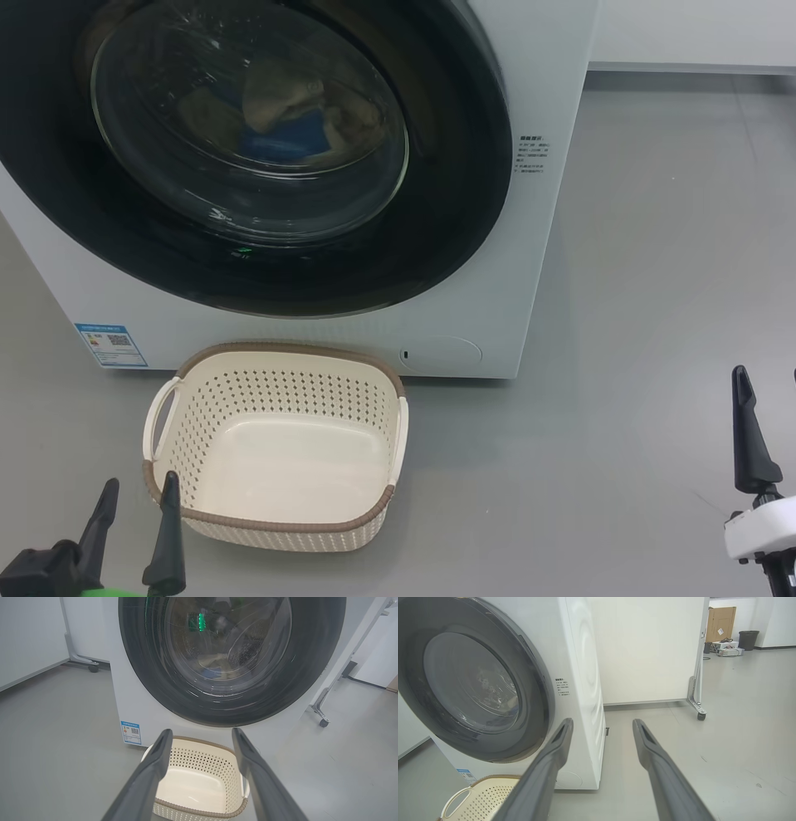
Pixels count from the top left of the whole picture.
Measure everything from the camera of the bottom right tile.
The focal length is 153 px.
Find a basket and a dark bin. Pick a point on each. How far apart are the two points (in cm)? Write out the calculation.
Basket: at (475, 783), depth ~ 52.6 cm
Dark bin: at (747, 639), depth ~ 234.9 cm
Offset in the image plane ~ 325.4 cm
Depth offset = 234.9 - 52.6 = 182.3 cm
Straight-line distance = sqrt(offset in the image plane**2 + depth offset**2) = sqrt(325.4**2 + 182.3**2) = 373.0 cm
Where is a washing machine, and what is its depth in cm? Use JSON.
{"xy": [581, 675], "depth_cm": 43.1}
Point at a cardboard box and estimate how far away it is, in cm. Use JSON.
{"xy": [720, 623], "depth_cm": 255.8}
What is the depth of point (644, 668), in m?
0.938
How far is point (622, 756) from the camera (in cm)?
76.4
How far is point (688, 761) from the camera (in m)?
0.682
